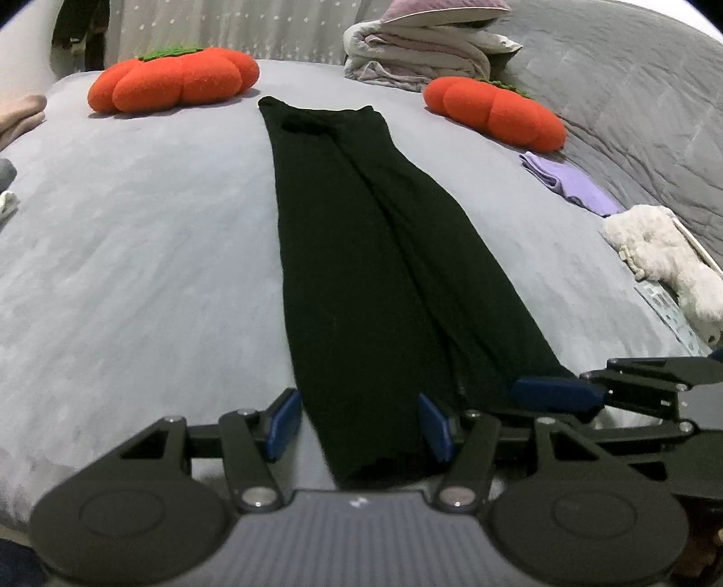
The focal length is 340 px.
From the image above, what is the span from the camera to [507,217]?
36.4 cm

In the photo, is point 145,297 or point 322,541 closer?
point 322,541

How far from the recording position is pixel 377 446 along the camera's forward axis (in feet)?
0.47

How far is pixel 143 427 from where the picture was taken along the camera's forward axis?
0.13m

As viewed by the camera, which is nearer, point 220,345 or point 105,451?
point 105,451

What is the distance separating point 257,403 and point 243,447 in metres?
0.09

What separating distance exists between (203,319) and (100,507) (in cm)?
14.5

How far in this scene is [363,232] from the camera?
0.841 feet

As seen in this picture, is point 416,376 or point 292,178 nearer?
point 416,376

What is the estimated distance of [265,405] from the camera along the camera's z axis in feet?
0.51

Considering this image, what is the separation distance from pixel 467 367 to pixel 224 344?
0.14 m

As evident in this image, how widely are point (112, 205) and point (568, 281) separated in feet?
1.47

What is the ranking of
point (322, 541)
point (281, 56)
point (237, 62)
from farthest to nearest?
point (281, 56) > point (237, 62) > point (322, 541)

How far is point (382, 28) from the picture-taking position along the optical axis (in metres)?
0.80

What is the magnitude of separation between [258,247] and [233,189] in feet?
0.32

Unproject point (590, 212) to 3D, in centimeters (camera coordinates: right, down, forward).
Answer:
(42.6, -19.4, 49.1)

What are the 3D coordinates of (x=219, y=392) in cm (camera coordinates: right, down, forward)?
(-6.8, 3.6, 15.3)

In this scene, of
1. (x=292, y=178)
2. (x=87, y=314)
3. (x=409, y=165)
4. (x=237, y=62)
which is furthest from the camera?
(x=237, y=62)

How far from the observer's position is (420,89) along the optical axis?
95.7 centimetres

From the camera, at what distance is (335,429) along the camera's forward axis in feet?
0.48

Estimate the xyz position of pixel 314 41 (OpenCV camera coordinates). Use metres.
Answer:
(-0.310, -1.981, 1.802)

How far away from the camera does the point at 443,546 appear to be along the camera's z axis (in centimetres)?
4.7

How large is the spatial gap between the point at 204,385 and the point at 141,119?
537 millimetres
